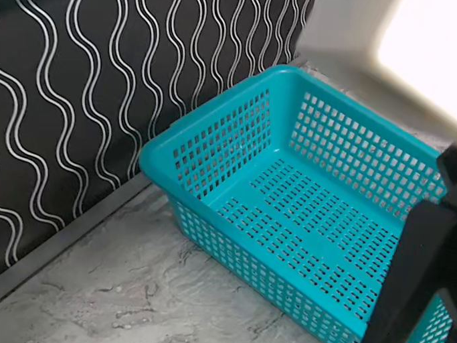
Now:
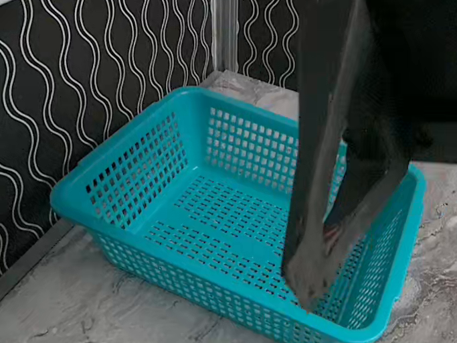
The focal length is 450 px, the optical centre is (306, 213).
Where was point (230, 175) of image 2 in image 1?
[311, 165]
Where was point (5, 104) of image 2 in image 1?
[110, 50]
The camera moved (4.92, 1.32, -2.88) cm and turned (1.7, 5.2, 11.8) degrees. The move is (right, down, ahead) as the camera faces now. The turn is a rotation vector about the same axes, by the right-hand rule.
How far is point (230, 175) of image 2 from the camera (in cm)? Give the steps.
Same point in image 1: (311, 165)
Lens distortion: small
Corrected for the turn = (311, 165) rotated by (-1.7, -5.2, -11.8) degrees = (262, 182)
Parallax in x = 262 - 230 = 32 px
Pixels from centre = 262 - 306 = -44 px
Depth = (focal length * move right - pixels from centre * move ahead) / parallax = (450 * 4.92 - (-44) * (-2.88)) / 32 = (2214 - 126.72) / 32 = 2087.28 / 32 = 65.2 cm
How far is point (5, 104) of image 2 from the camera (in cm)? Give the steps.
Same point in image 1: (110, 50)
Lens distortion: small, but non-square pixels can throw off triangulation
Depth ≈ 47.2 cm
